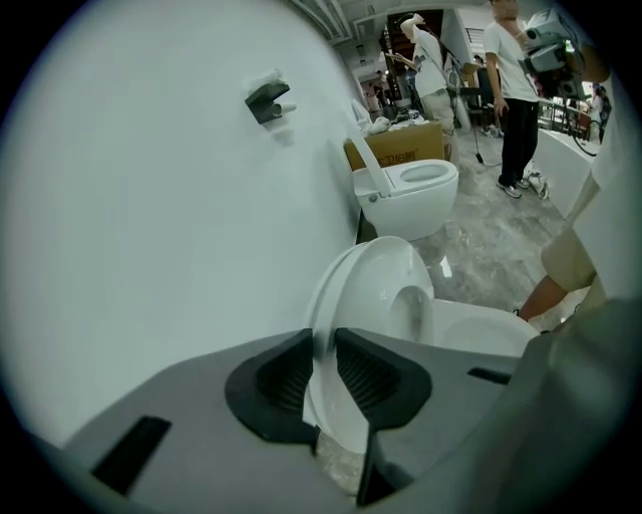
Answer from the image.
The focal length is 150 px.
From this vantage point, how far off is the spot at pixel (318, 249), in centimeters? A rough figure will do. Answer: Approximately 69 centimeters.
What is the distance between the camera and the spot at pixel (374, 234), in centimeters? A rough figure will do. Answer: Approximately 125 centimeters.
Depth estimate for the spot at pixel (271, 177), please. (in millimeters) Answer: Approximately 456 millimeters.
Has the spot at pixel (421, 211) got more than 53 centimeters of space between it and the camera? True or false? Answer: True.
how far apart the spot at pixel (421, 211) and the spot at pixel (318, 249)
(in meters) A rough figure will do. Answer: Approximately 0.71 meters.
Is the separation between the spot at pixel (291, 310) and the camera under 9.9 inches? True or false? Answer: False.
